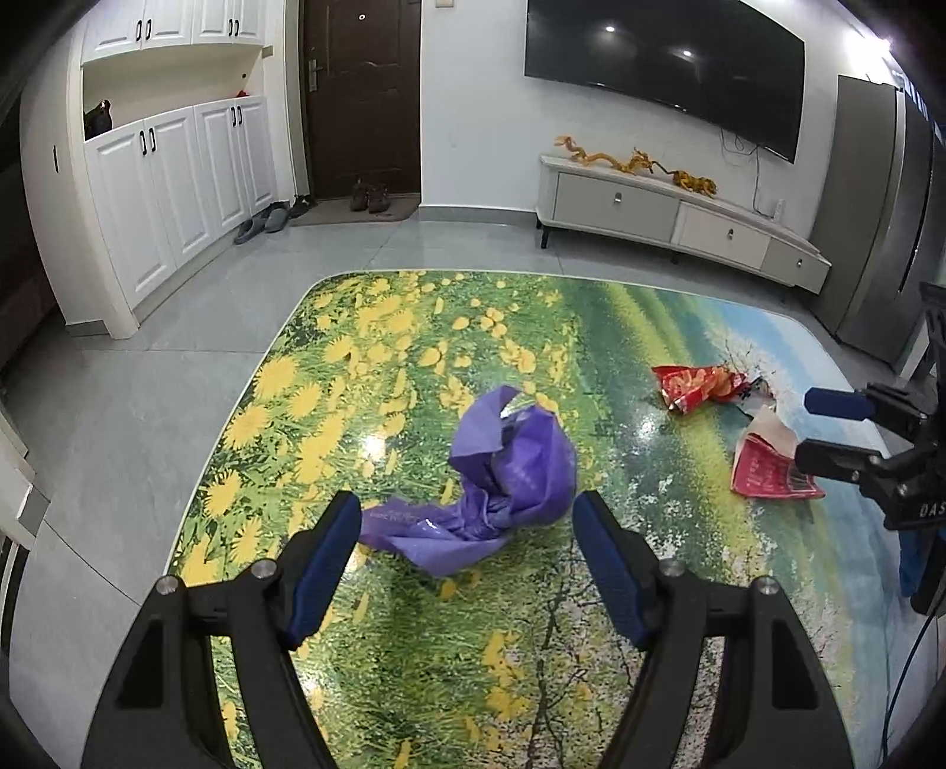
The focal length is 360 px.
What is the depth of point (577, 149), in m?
1.308
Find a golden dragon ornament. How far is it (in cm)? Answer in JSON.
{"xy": [639, 163], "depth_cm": 131.6}
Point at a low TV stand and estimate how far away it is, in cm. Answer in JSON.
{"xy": [668, 219], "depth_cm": 134.0}
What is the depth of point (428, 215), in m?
1.754
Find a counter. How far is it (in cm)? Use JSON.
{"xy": [367, 332], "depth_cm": 25.5}
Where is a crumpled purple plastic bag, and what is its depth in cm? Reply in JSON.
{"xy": [503, 480], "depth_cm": 11.1}
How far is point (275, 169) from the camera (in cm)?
186.2
